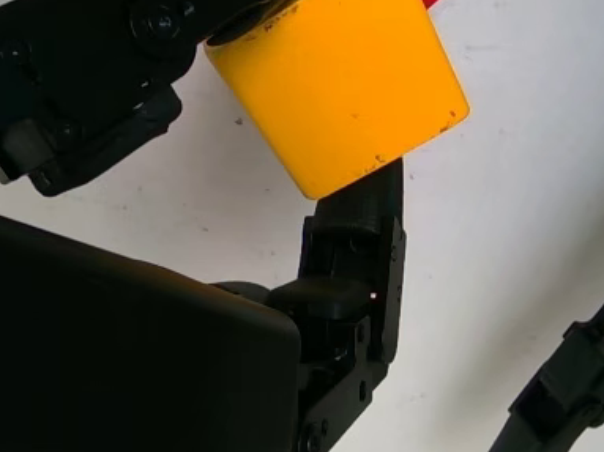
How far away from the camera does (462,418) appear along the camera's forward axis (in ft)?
1.310

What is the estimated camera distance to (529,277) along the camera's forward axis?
13.02 inches

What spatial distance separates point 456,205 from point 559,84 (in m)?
0.068

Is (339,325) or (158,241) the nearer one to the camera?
(339,325)

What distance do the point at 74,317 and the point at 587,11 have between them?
0.243 metres

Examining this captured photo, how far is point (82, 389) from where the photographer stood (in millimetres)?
63

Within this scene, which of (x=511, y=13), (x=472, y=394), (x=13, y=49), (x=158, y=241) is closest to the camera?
(x=13, y=49)

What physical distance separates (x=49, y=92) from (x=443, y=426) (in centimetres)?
37.2

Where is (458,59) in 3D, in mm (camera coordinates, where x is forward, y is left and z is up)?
(246, -61, 66)

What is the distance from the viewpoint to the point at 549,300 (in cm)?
34.4

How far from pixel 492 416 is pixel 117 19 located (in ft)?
1.240

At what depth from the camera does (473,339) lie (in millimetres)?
355

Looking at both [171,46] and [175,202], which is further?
[175,202]

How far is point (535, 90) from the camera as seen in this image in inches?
10.28

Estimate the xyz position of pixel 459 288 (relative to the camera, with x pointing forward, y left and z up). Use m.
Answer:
(0.328, -0.079, -0.031)

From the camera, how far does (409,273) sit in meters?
0.315

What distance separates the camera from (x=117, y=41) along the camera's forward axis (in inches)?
3.30

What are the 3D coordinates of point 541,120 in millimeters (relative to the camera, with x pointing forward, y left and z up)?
(271, -102, 46)

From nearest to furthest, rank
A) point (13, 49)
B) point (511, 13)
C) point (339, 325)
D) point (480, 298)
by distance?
point (13, 49)
point (339, 325)
point (511, 13)
point (480, 298)

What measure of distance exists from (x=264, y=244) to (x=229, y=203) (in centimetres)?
2.9

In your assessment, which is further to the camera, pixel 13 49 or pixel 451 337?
pixel 451 337

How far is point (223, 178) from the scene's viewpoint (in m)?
0.264
